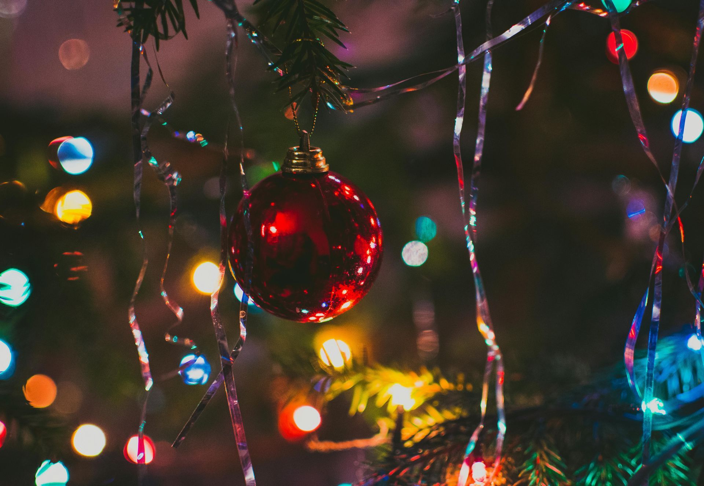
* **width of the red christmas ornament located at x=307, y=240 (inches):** 2
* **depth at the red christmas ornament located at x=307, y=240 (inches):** 11
